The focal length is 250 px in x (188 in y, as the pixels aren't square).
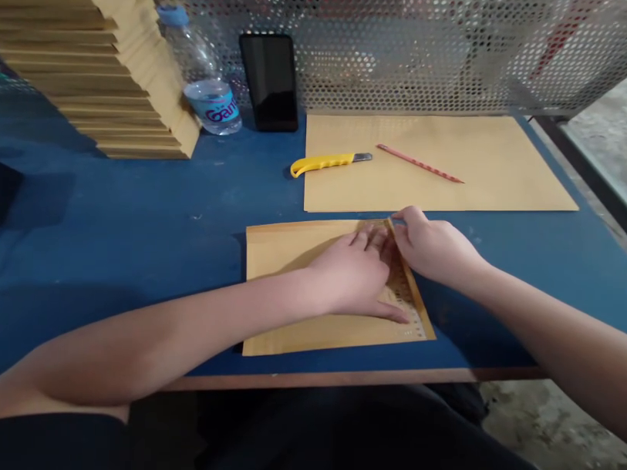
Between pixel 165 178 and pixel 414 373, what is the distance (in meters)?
0.51

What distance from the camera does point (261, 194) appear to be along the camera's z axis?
39.4 cm

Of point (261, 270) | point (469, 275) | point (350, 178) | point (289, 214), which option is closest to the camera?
point (469, 275)

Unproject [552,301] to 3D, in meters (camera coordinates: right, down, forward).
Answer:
(0.222, 0.082, 0.219)

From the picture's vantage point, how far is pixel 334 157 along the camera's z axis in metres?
0.42

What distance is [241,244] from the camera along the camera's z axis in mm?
345

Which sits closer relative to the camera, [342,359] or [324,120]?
[342,359]

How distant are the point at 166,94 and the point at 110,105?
0.07m

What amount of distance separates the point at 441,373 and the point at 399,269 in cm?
15.3

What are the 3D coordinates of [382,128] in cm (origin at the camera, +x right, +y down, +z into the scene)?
(13.5, -27.8, 48.0)

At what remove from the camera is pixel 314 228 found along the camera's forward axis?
13.40 inches

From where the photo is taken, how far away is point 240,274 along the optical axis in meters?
0.33

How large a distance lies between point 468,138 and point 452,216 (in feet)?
0.80

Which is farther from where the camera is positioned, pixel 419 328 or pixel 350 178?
pixel 350 178

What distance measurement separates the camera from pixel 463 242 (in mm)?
266

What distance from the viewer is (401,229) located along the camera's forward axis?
30.3 centimetres

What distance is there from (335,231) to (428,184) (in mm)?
198

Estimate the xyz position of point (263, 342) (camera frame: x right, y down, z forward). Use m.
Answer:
(-0.054, 0.155, 0.269)

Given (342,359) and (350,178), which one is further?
(350,178)

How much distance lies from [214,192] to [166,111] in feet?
0.56

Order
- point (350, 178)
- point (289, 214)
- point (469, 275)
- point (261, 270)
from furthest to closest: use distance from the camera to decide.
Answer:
point (350, 178), point (289, 214), point (261, 270), point (469, 275)

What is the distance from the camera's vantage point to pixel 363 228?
34.4 centimetres

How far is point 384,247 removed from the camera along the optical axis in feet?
1.06
